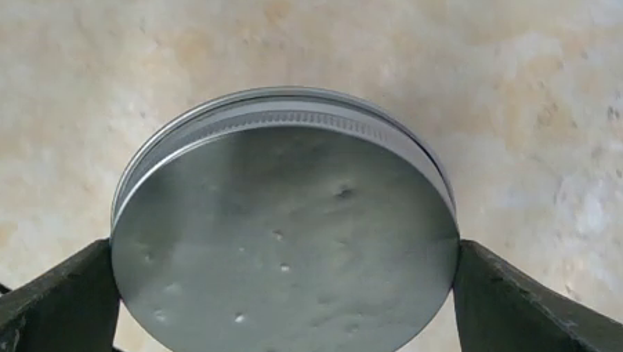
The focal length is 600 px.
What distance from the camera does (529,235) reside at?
274mm

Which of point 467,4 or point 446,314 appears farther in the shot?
point 446,314

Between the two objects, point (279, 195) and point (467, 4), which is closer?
point (279, 195)

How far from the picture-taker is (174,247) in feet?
0.435

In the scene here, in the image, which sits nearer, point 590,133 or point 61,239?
point 590,133

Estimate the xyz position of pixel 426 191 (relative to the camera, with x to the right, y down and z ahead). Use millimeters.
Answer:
(24, 3, 128)

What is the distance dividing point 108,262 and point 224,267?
25 mm

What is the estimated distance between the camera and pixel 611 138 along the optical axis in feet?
0.848

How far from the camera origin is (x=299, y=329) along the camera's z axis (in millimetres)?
145

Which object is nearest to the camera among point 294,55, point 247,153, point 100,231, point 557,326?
point 557,326

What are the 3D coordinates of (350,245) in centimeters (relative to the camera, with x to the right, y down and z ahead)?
(0.9, 1.5, 13.4)

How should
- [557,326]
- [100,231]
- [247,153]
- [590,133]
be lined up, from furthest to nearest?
[100,231] > [590,133] > [247,153] > [557,326]

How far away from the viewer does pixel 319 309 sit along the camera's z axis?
0.143 metres

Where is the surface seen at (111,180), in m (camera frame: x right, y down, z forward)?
(-0.110, 0.002, 0.328)

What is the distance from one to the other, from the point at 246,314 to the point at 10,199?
263 millimetres

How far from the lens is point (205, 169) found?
0.401 feet

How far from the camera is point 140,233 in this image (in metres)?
0.131

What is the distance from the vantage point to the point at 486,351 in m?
0.121

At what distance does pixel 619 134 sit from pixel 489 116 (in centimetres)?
5.5

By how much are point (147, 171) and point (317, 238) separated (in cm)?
3.9

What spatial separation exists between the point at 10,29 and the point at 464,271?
11.81 inches

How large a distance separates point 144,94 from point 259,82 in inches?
2.55

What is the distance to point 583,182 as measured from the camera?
0.867 feet
